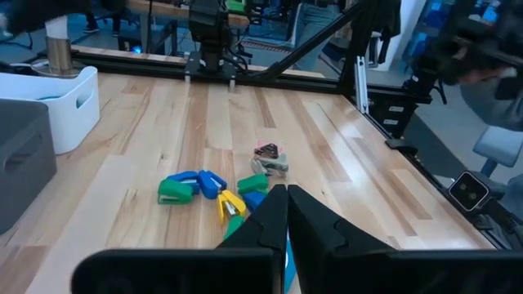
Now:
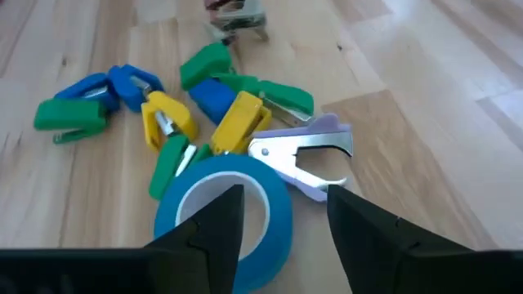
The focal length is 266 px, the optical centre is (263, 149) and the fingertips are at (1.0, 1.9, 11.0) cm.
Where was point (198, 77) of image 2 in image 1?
[250, 189]
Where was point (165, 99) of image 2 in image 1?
[232, 195]
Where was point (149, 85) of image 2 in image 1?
[220, 185]
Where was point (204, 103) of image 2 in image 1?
[250, 203]
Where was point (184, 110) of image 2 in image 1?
[243, 204]
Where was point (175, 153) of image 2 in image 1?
[237, 224]
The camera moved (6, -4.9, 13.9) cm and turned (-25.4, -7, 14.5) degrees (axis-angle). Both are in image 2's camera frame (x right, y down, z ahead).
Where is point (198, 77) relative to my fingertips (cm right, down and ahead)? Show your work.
In image 1: (250, 189)
Lens distortion: small
With the camera's turn undone = (250, 189) rotated by (25.4, 7, -14.5) degrees = (278, 67)
Parallax in x = 278 − 198 = 80 px
Pixels from centre = 278 − 263 = 15 px
Depth = (focal length × move right − pixels from centre × move ahead) / parallax = (266 × 6 − 15 × 13.9) / 80 = (1596 − 208.5) / 80 = 1387.5 / 80 = 17.3 cm
Right of the camera = (x − centre x) × depth / focal length = (198 − 263) × 17.3 / 266 = -4.2 cm
Down from the camera = (y − centre y) × depth / focal length = (77 − 149) × 17.3 / 266 = -4.7 cm
Offset = (right, down, depth) − fingertips = (-4.2, -4.7, 17.3) − (1.0, 1.9, 11.0) = (-5.2, -6.6, 6.3) cm
Between the fingers? no
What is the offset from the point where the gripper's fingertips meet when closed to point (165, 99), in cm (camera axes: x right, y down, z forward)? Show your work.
In image 1: (232, 195)
Lens distortion: small
With the camera's turn undone = (232, 195) rotated by (25.4, 7, -14.5) degrees = (262, 78)
Parallax in x = 262 − 165 = 97 px
Pixels from centre = 262 − 263 = -1 px
Depth = (focal length × move right − pixels from centre × move ahead) / parallax = (266 × 6 − (-1) × 13.9) / 97 = (1596 − (-13.9)) / 97 = 1609.9 / 97 = 16.6 cm
Right of the camera = (x − centre x) × depth / focal length = (165 − 263) × 16.6 / 266 = -6.1 cm
Down from the camera = (y − centre y) × depth / focal length = (99 − 149) × 16.6 / 266 = -3.1 cm
Offset = (right, down, depth) − fingertips = (-6.1, -3.1, 16.6) − (1.0, 1.9, 11.0) = (-7.1, -5.0, 5.6) cm
Between the fingers? no
